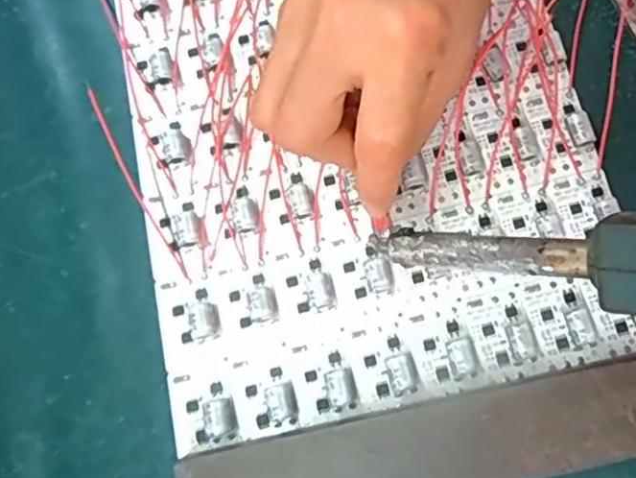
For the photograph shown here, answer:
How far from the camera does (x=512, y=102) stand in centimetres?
27.4

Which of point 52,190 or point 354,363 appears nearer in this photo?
point 354,363

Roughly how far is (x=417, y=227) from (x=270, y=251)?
0.215ft

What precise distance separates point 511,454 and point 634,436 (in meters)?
0.05

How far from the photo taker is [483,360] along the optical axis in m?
0.26

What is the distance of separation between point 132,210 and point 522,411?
0.19m

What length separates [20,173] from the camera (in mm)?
314

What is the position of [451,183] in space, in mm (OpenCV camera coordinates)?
(59, -25, 273)

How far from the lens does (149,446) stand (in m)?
0.28

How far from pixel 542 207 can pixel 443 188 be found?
0.144 ft

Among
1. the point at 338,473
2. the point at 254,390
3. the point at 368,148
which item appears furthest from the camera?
the point at 254,390

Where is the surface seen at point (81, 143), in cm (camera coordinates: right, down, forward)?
(-11.1, -4.6, 30.9)

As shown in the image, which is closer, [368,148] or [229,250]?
[368,148]

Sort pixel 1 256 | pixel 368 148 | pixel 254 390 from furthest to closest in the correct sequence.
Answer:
pixel 1 256 → pixel 254 390 → pixel 368 148

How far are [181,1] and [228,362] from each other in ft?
0.58

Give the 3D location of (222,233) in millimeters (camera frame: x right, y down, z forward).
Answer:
(-42, -3, 287)

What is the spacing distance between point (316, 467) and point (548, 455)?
0.287ft

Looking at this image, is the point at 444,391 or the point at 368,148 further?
the point at 444,391

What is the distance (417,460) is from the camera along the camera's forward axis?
0.799 feet

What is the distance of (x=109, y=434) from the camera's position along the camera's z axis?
283mm

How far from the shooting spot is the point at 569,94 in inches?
10.62

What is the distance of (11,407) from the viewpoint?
29.3cm

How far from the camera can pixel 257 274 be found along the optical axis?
28.2cm
